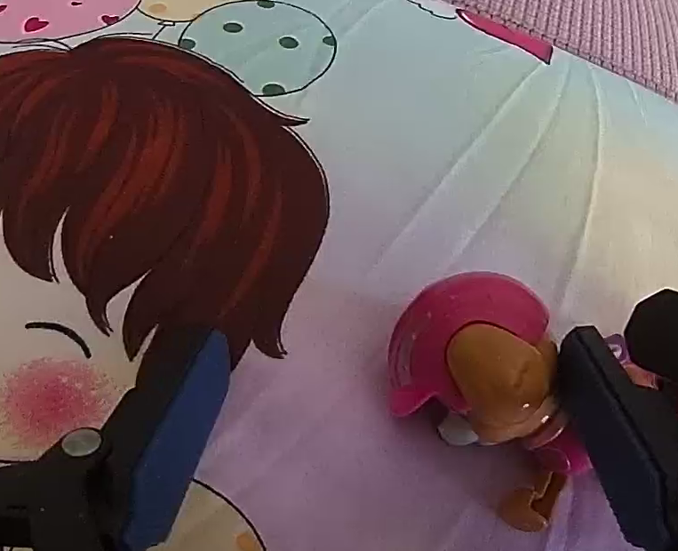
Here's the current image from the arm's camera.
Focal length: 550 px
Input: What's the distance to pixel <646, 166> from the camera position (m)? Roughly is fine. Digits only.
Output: 0.20
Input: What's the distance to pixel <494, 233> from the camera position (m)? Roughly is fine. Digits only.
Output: 0.16
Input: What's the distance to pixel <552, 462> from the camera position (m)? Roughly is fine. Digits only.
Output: 0.12
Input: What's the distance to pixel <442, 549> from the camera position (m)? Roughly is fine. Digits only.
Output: 0.12
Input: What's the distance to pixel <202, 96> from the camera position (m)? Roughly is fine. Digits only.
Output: 0.17
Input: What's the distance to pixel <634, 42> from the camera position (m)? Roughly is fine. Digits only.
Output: 0.28
